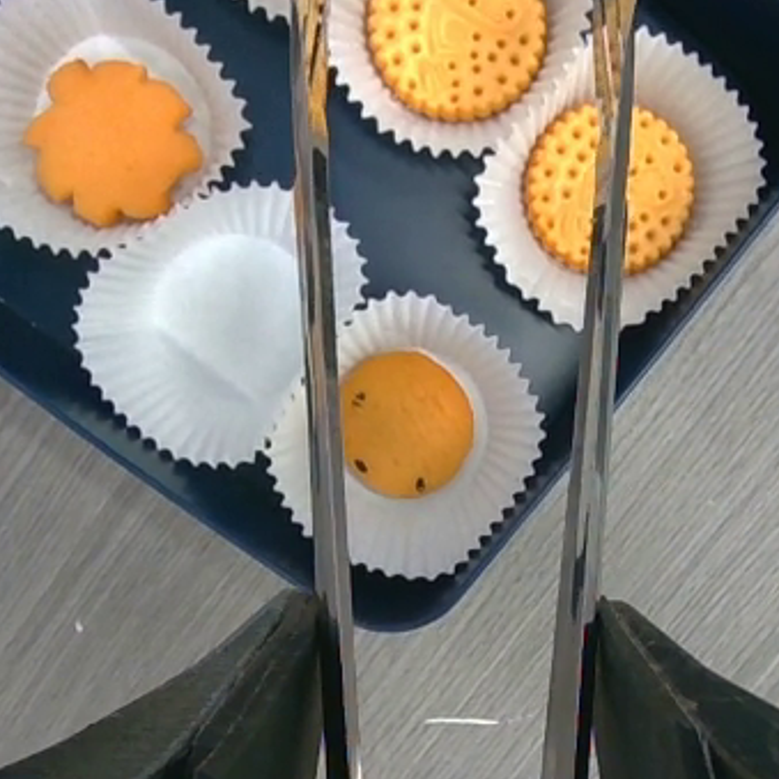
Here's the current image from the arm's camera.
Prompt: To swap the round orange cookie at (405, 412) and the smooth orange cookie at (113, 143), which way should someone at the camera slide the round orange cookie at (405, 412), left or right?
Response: Left.

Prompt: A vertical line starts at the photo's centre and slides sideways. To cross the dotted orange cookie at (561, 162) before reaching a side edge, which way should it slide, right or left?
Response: Right.

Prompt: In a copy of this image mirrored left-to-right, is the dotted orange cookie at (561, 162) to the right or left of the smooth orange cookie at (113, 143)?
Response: Left.

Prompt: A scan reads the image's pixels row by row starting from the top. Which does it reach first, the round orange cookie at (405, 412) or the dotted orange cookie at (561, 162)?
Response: The dotted orange cookie.

